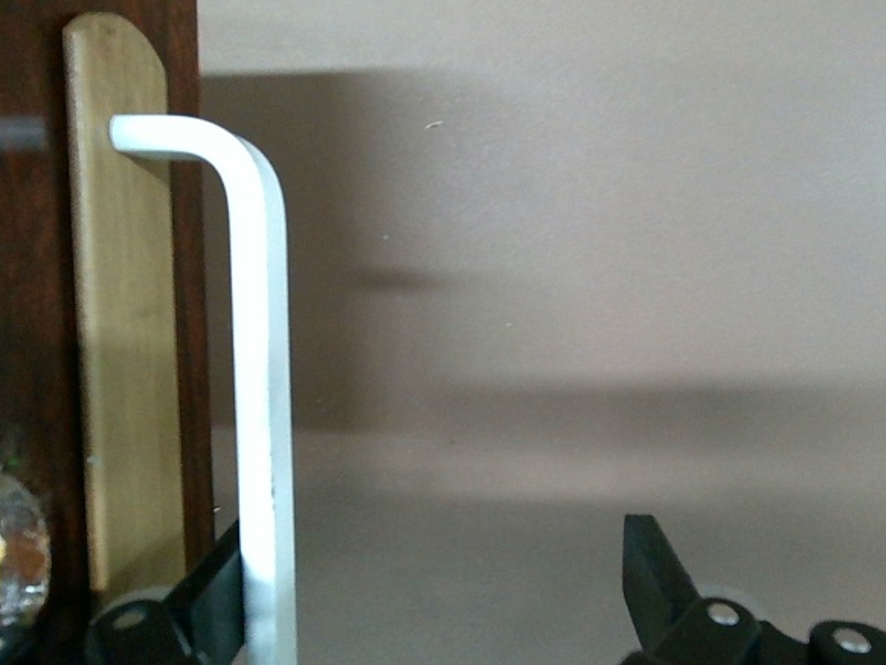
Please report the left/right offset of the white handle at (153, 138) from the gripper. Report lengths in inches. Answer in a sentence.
The lateral offset of the white handle at (153, 138) from the gripper fingertips is 2 in left.

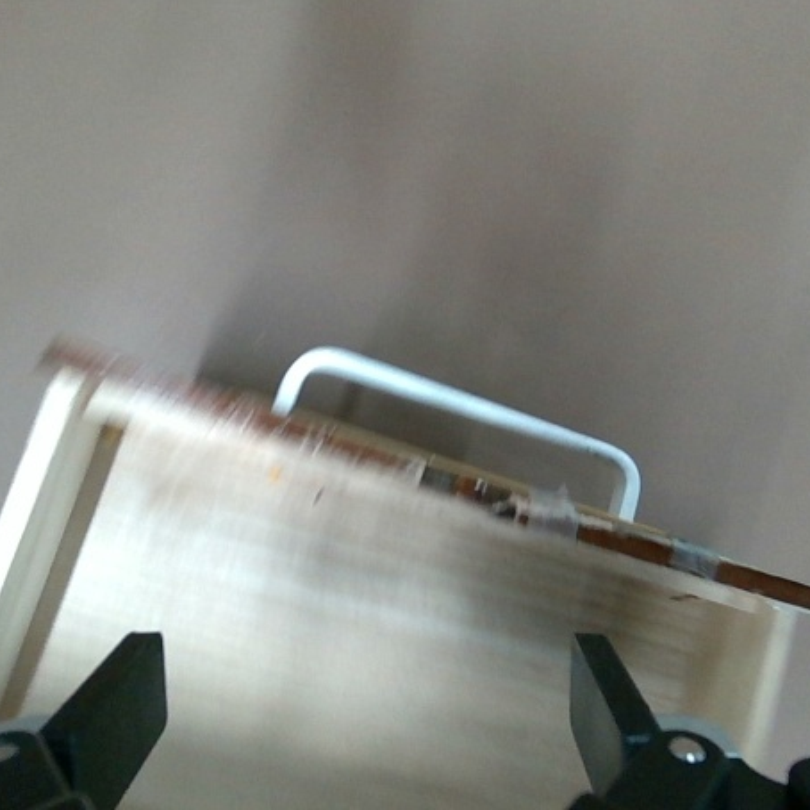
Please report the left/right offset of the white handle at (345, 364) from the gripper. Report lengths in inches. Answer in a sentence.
The lateral offset of the white handle at (345, 364) from the gripper fingertips is 1 in left.

